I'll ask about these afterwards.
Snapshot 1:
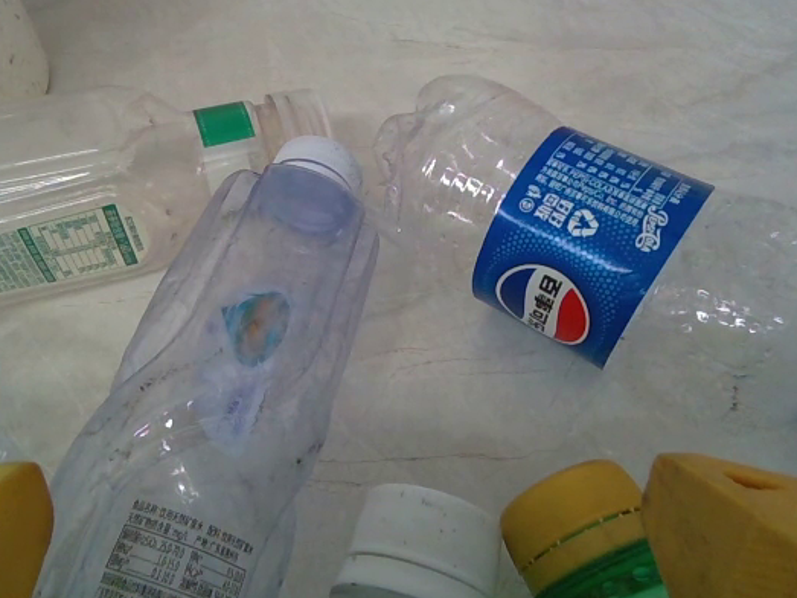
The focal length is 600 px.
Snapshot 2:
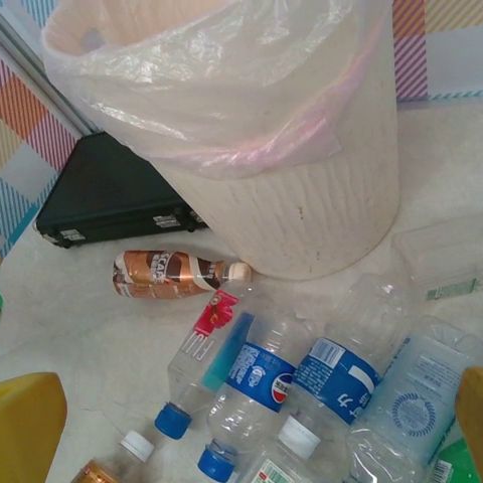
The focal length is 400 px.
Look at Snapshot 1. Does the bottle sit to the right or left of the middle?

left

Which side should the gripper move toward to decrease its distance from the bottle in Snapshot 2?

left

